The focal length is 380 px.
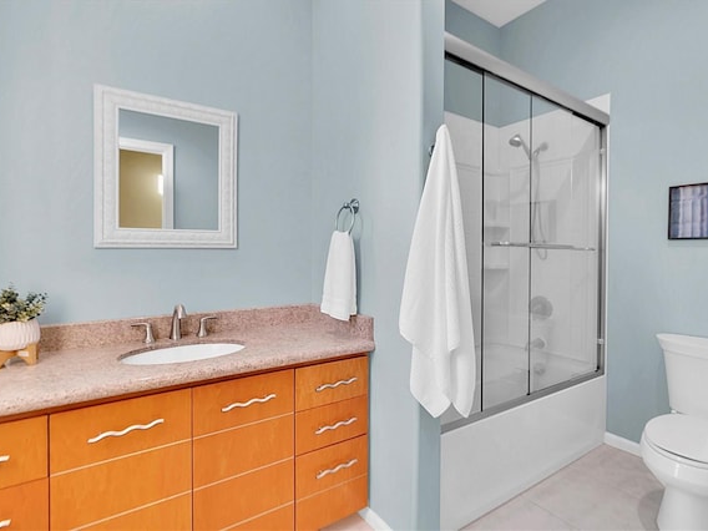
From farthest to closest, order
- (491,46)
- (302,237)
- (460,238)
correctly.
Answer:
(491,46), (302,237), (460,238)

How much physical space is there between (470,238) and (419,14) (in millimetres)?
959

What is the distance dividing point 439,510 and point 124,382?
1.29 m

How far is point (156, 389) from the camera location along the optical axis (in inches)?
47.8

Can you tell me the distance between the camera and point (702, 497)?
5.10 feet

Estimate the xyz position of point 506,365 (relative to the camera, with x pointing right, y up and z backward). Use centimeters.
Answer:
(81, -53, -202)

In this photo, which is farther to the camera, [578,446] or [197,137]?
[578,446]

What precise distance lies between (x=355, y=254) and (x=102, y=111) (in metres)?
1.22

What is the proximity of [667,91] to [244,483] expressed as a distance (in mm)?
2912

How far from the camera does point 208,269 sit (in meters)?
1.90

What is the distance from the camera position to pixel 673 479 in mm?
1508

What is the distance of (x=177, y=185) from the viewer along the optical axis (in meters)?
1.80

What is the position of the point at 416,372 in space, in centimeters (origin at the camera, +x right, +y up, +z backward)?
(24, -40, -143)

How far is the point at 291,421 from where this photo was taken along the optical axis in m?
1.48

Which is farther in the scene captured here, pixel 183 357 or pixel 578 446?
pixel 578 446

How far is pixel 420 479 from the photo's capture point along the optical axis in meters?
1.49

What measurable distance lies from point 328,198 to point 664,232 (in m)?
1.94

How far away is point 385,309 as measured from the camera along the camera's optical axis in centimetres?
164

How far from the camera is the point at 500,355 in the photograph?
201 centimetres

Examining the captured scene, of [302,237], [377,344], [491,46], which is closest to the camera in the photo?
[377,344]

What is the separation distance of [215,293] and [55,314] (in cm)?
62

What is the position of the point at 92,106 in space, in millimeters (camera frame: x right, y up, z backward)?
(-1075, 655, -1602)

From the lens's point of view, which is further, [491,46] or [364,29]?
[491,46]
